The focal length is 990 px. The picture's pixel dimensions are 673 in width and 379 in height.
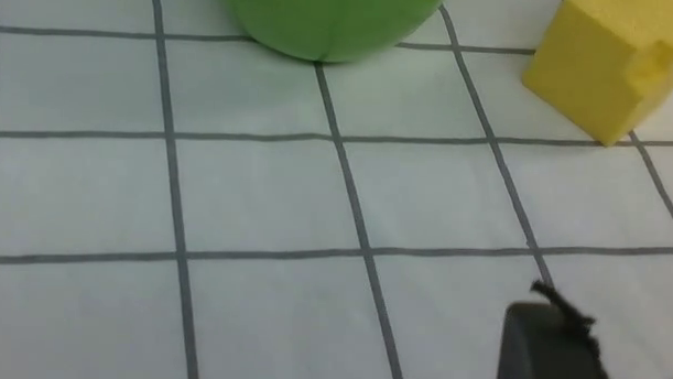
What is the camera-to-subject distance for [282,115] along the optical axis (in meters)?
0.29

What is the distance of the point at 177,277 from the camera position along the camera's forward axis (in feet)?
0.80

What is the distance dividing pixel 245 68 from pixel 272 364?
99mm

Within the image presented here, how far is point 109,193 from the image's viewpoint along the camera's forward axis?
0.25 meters

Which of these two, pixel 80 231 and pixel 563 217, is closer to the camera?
pixel 80 231

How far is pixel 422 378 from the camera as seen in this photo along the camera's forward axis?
24.4 centimetres

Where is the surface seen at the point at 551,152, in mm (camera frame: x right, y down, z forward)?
(65, -11, 306)

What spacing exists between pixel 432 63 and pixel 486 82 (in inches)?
0.71

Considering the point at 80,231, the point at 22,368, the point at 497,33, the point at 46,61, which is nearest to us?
the point at 22,368

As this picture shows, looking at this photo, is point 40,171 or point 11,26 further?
point 11,26

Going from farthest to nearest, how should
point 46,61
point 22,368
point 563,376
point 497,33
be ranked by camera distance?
1. point 497,33
2. point 46,61
3. point 22,368
4. point 563,376

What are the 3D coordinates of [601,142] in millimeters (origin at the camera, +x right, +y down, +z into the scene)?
(82, -15, 314)

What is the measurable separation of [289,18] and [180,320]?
0.311 feet

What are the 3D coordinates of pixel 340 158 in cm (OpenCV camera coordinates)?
(0.1, -0.9, 28.3)

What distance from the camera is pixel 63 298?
0.23m

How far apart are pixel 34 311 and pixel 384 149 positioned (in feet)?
0.37

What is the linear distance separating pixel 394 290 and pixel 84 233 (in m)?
0.08

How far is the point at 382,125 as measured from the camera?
0.971 feet

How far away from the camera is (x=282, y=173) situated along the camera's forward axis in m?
0.27

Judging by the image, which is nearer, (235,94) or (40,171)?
(40,171)

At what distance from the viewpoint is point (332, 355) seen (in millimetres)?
241

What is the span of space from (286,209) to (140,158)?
0.137 feet

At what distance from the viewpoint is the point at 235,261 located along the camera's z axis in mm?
251
